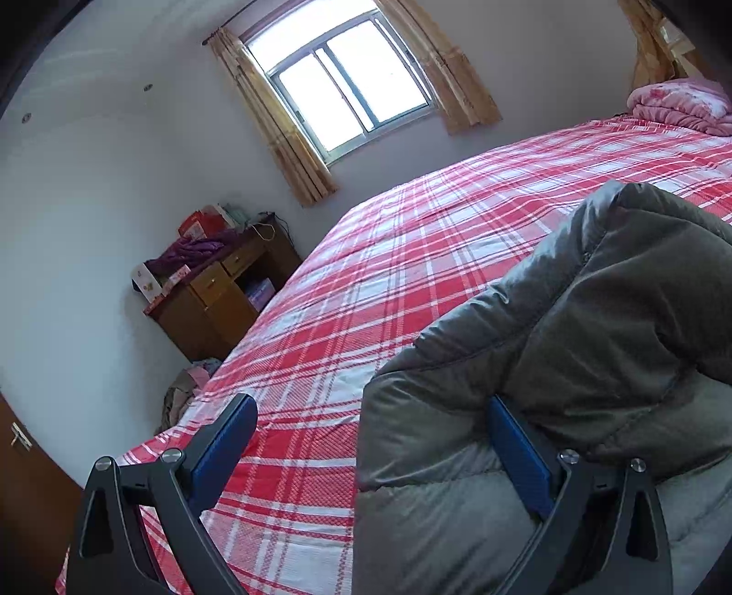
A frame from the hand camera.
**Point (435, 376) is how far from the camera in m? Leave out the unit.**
0.11

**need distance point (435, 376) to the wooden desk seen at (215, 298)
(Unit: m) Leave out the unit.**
1.65

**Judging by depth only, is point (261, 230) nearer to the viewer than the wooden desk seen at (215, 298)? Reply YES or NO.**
NO.

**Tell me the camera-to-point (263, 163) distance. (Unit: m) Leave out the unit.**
1.99

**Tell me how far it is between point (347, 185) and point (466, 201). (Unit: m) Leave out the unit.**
1.70

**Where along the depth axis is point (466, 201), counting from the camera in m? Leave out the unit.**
0.54

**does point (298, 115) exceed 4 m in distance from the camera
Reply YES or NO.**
NO.

